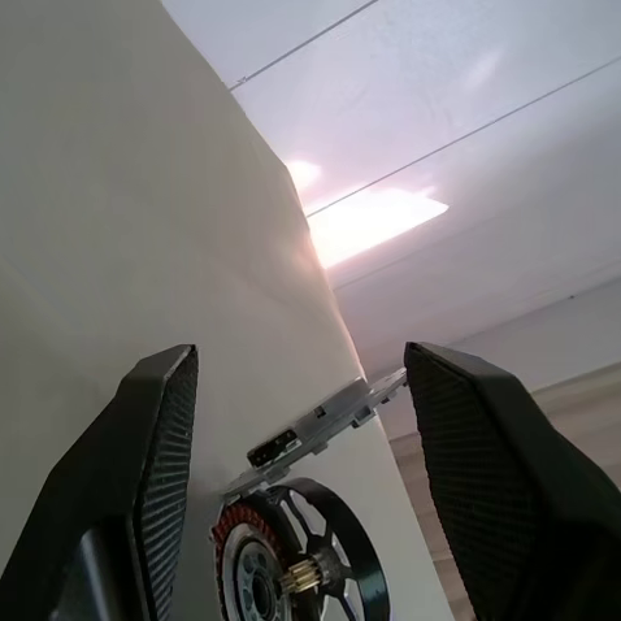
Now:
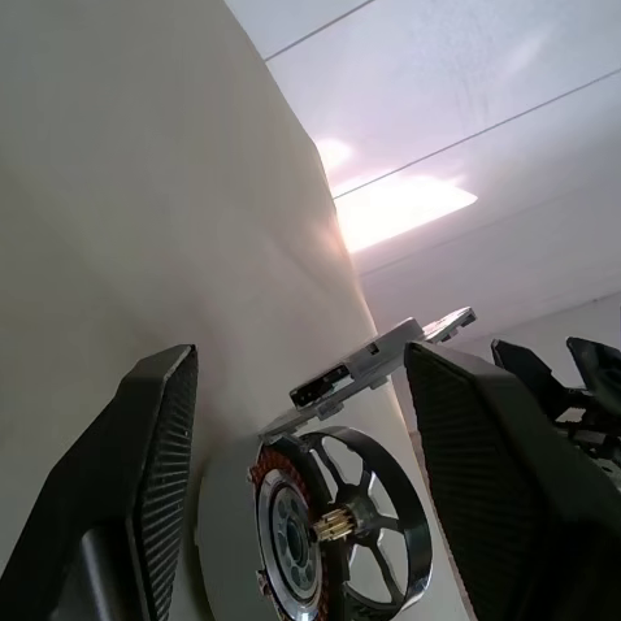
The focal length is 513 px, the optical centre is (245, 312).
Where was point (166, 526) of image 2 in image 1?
on the gripper
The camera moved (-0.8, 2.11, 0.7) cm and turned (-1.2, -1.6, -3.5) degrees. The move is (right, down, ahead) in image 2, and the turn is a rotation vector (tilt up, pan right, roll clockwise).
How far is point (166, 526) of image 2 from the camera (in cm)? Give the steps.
Same point in image 1: it moves with the camera, so can't triangulate
Estimated depth ≈ 7.3 cm
